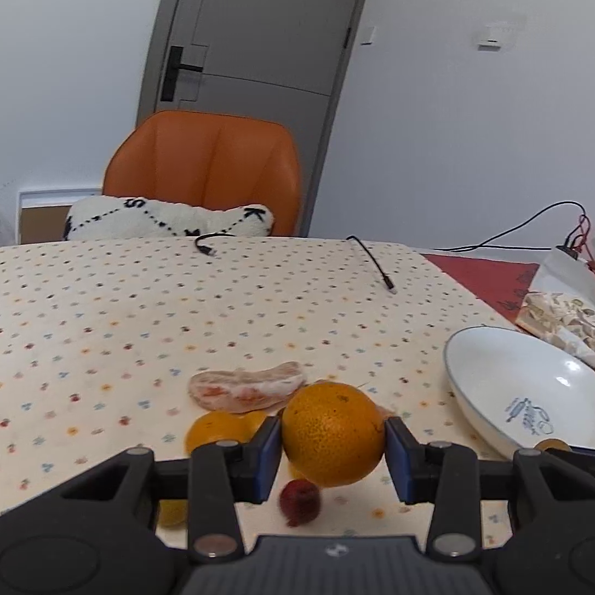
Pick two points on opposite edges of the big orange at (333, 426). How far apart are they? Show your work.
Physical span ≈ 3.9 cm
Opposite edges: (333, 382), (333, 487)
Span in pixels = 487 - 382 = 105 px
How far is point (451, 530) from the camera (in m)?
0.065
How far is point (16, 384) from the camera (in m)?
0.226
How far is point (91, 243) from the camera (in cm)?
45.0
